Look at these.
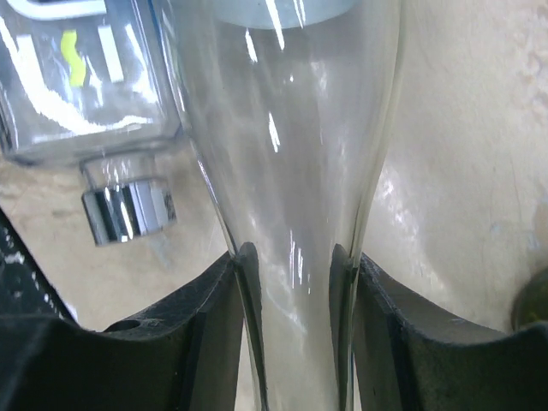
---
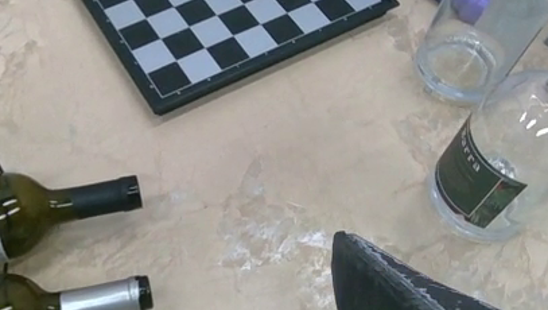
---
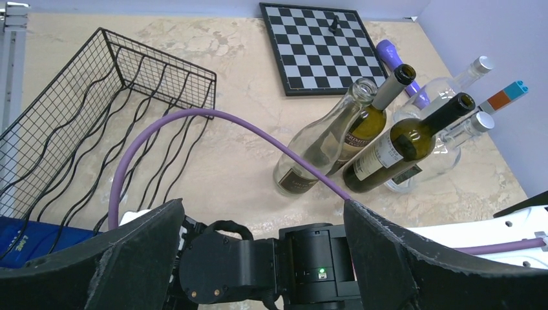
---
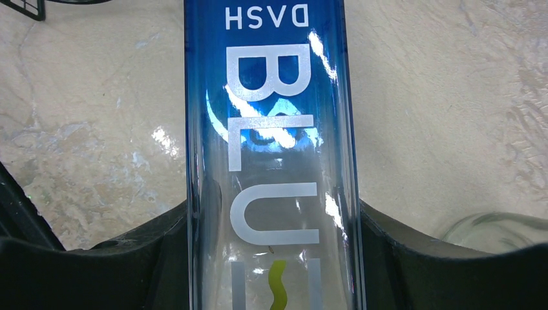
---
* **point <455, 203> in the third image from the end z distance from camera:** 20.9 inches
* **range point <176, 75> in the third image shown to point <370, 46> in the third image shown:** 21.5 inches
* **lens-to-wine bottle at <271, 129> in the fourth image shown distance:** 3.7 inches
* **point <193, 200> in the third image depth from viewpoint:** 20.0 inches
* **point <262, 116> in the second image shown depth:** 23.9 inches
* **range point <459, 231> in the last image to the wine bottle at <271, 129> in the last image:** 6.9 inches
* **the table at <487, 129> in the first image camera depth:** 7.4 inches
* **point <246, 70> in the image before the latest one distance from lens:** 26.5 inches
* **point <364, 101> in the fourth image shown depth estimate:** 7.7 inches
